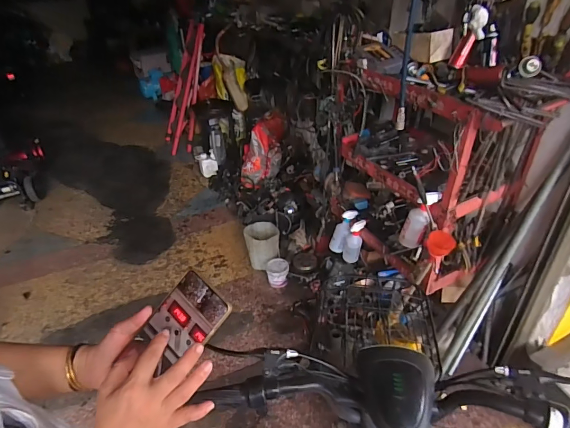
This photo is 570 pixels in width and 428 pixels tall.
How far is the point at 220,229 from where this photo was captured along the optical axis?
231.0 centimetres

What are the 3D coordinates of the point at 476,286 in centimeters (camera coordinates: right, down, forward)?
(66.5, 25.4, 136.2)

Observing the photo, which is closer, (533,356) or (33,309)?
(533,356)

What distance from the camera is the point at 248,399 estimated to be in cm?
55.0

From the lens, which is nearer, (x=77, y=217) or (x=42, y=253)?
(x=42, y=253)

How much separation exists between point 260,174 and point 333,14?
1161mm

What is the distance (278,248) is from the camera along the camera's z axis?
203.0 cm

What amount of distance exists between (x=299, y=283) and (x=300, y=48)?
4.636 feet

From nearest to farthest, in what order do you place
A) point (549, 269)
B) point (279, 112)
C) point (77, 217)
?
point (549, 269)
point (77, 217)
point (279, 112)

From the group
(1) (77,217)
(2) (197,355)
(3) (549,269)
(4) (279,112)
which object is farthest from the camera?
(4) (279,112)

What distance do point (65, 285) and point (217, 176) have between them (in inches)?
49.06

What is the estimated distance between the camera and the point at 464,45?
1.27 metres

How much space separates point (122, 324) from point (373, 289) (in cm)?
140.5

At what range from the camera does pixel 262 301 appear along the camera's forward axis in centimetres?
182.6

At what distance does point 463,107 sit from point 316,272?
3.509 feet

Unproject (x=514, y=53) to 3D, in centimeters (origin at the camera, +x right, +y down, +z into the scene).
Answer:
(70.5, -49.5, 120.8)

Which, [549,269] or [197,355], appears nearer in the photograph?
[197,355]

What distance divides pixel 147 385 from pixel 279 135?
8.080 feet

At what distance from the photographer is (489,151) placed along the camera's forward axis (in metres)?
1.11

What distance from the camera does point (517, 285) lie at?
4.484ft

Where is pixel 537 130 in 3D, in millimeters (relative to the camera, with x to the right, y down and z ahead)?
(760, -252, 1185)

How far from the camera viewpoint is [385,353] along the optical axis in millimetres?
629

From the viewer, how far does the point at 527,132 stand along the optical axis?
1178 mm
